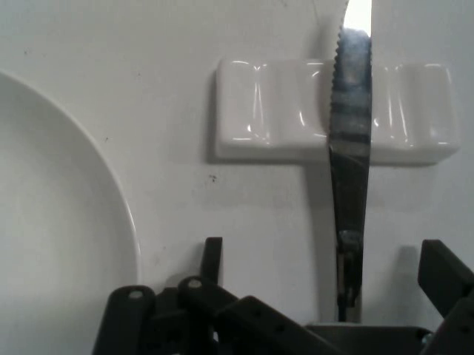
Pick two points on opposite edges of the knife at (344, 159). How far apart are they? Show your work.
Physical size ≈ 1.6 cm
Endpoints: (329, 159), (368, 161)
Apparent size = sqrt((368 - 329)^2 + (161 - 159)^2) = 39 px
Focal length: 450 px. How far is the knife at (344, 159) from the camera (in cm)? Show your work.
Distance = focal length * physical size / apparent size = 450 * 1.6 / 39 = 18.5 cm
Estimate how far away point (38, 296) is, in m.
0.189
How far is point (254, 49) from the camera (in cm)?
21.4
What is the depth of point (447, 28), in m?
0.220
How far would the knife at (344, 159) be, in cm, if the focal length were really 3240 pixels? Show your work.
Distance = focal length * physical size / apparent size = 3240 * 1.6 / 39 = 132.9 cm
